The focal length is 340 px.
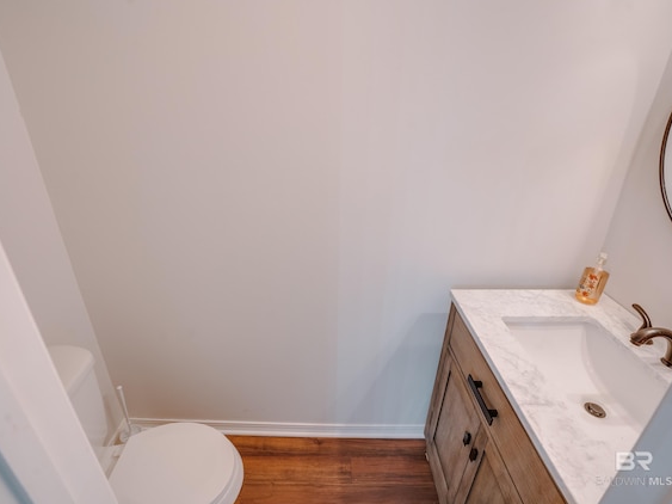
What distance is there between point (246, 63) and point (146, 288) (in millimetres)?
943

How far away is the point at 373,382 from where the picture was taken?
5.24 ft

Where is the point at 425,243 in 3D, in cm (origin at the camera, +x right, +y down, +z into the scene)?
(34, -3, 133)

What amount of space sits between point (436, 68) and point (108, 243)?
52.1 inches

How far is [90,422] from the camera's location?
1.12 metres

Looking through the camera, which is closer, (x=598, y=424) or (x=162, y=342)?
(x=598, y=424)

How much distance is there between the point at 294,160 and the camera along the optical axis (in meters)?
1.18

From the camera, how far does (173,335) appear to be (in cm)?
145

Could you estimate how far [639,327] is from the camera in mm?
1154

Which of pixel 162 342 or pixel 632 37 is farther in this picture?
pixel 162 342

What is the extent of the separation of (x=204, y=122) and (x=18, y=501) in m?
1.05

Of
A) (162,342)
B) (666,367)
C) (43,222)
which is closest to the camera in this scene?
(666,367)

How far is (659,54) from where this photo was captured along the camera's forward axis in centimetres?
111

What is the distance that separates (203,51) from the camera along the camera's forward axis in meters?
1.03

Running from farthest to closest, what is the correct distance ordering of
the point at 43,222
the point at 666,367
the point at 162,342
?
the point at 162,342
the point at 43,222
the point at 666,367

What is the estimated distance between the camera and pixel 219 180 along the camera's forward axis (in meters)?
1.20

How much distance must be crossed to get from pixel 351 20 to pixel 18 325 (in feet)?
3.61

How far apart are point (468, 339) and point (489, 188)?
0.54m

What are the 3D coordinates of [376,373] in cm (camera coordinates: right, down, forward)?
(18, 56, 158)

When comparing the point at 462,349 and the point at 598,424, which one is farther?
the point at 462,349

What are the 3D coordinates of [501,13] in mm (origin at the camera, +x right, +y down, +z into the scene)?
(490, -708, 1042)

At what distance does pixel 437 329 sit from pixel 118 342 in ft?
4.62

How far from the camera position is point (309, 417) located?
1690 mm
